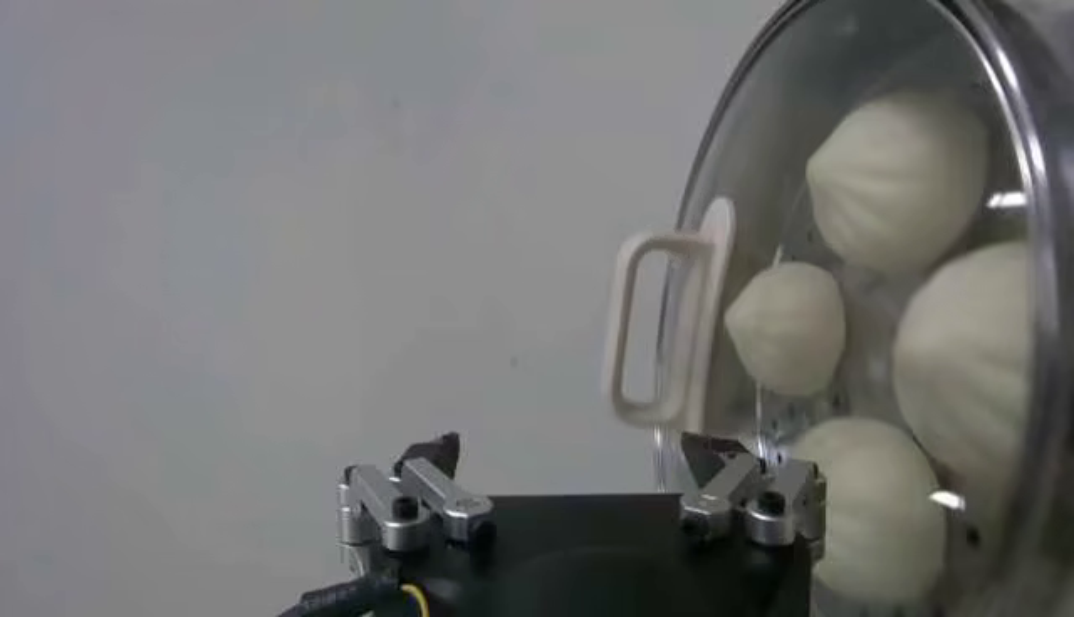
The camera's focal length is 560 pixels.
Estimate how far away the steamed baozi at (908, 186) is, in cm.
23.0
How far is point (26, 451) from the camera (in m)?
0.559
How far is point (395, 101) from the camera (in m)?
0.512
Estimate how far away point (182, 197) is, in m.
0.523
